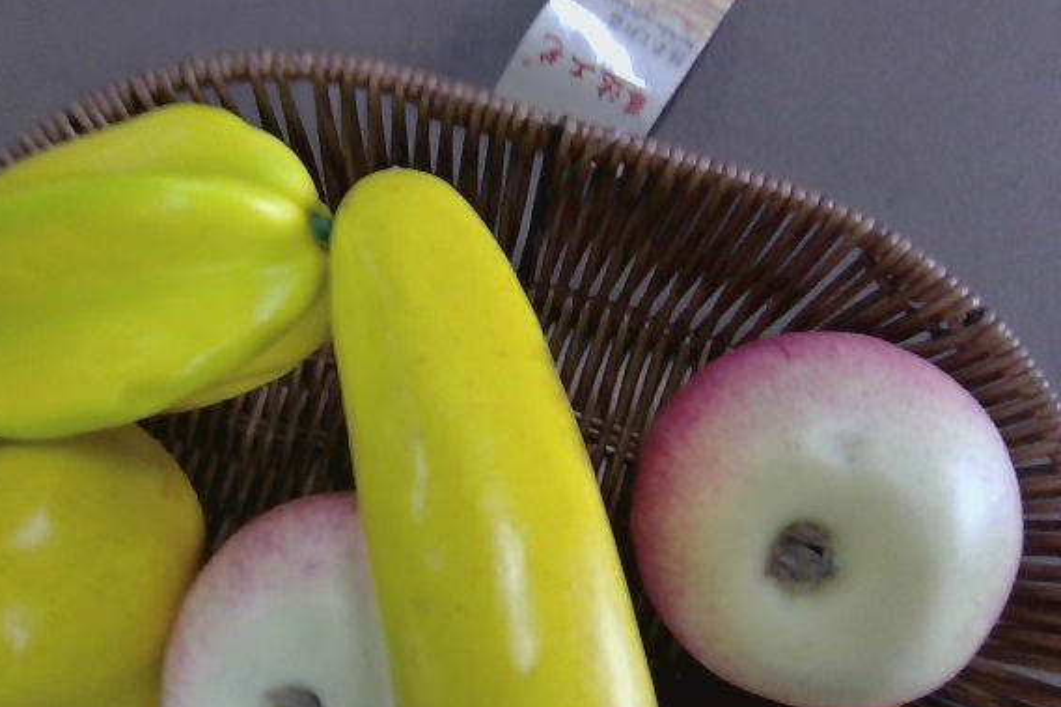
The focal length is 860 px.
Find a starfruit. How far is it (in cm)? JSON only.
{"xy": [135, 273], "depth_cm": 16.0}
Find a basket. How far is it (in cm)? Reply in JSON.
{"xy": [661, 258], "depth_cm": 22.2}
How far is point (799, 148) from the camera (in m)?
0.24
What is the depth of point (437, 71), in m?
0.25
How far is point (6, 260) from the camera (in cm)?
16.0
